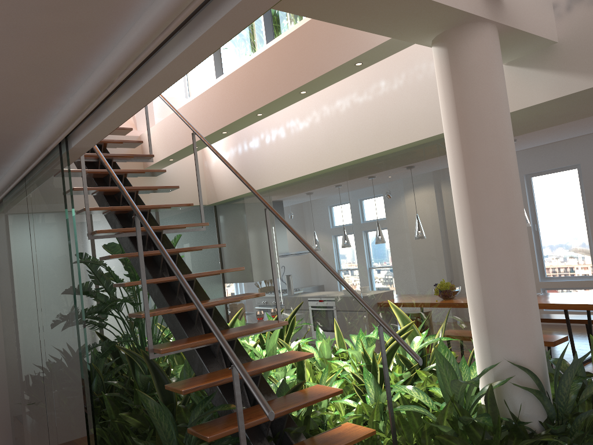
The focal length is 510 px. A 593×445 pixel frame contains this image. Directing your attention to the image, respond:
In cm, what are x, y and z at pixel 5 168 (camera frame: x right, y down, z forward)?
(-192, -35, 340)

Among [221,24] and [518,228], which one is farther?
[518,228]

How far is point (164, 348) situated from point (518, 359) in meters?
1.69

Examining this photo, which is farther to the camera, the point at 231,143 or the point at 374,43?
the point at 231,143

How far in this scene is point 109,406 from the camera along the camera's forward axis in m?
3.34

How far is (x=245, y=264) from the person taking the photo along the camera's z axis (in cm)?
597

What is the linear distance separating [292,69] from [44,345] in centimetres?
247

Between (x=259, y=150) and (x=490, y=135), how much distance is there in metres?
3.17

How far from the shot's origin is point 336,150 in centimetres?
443

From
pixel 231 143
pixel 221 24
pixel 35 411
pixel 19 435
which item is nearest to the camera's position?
pixel 221 24

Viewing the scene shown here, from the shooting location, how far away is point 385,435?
8.73ft

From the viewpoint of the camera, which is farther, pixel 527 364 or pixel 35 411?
pixel 35 411

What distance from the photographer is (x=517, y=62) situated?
123 inches

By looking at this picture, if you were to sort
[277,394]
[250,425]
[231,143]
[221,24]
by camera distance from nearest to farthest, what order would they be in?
[221,24], [250,425], [277,394], [231,143]

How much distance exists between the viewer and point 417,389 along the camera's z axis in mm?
2629

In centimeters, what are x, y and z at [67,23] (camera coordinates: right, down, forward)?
(-70, -61, 157)

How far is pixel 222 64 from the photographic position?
7.11 m

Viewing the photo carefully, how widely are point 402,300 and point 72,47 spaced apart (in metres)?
3.15

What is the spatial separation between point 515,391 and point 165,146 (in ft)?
13.5

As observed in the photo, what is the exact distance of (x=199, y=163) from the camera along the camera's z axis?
6.28m

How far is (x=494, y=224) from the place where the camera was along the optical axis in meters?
2.46

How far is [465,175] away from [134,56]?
1628mm

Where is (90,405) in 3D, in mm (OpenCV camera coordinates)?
(-1083, 958, 2693)
